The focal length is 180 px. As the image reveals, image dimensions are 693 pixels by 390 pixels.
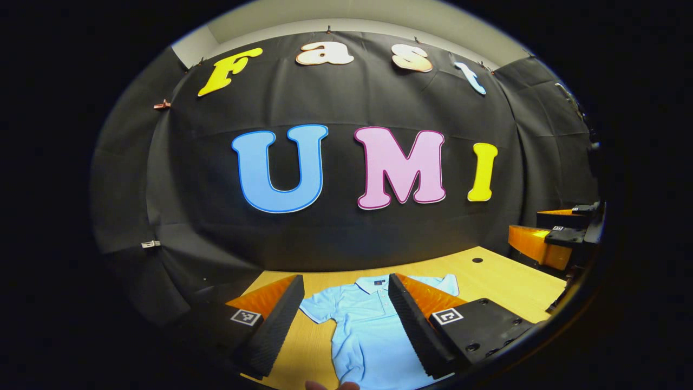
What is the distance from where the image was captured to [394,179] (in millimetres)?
557

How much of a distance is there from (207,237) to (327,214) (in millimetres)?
512

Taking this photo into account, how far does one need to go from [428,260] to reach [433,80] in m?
0.908

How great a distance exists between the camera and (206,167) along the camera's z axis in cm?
47.5

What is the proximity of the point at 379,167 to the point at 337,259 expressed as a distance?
1.329ft

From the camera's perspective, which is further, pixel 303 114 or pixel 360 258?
pixel 360 258

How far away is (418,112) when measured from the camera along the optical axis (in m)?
0.531

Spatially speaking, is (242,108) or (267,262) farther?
(267,262)

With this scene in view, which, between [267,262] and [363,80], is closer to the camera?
[363,80]

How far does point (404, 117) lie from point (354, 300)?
0.721m

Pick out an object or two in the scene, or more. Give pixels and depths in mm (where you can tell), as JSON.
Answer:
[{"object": "light blue polo shirt", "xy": [368, 325], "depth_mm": 329}, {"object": "wooden table", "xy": [503, 287]}]

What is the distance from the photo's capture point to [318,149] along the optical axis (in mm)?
516

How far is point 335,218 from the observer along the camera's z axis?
0.577 meters

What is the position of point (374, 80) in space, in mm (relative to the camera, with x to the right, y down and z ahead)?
(114, -500, 511)

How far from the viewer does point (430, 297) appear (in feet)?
0.299

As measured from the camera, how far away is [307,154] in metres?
0.513

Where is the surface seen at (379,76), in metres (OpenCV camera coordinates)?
(0.137, -0.535, 0.512)

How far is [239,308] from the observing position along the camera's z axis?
0.233 feet
